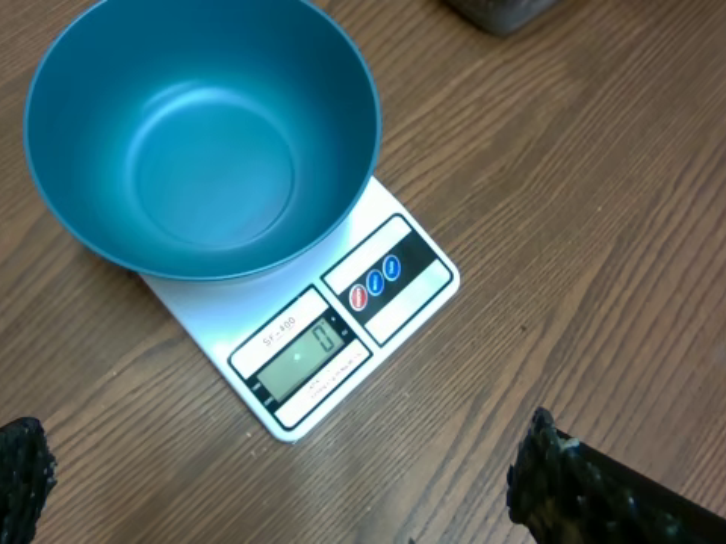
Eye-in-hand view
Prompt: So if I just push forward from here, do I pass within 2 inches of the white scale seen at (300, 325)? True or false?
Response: false

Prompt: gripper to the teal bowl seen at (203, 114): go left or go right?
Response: With the gripper as reference, the teal bowl seen at (203, 114) sits to the left.

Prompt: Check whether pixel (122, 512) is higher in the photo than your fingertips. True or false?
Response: False.

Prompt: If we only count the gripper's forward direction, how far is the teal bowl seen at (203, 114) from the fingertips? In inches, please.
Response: Moving straight along its axis, the tool tip reaches the level of the teal bowl seen at (203, 114) after 10.0 inches.

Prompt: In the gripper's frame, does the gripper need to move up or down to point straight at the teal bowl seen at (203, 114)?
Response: In the gripper's frame, the vertical direction toward the teal bowl seen at (203, 114) is up.

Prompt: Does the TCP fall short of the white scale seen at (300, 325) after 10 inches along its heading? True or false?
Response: false

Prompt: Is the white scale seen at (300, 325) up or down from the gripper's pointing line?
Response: In the gripper's own frame, the vertical direction toward the white scale seen at (300, 325) is down.

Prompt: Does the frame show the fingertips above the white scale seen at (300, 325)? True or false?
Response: False.

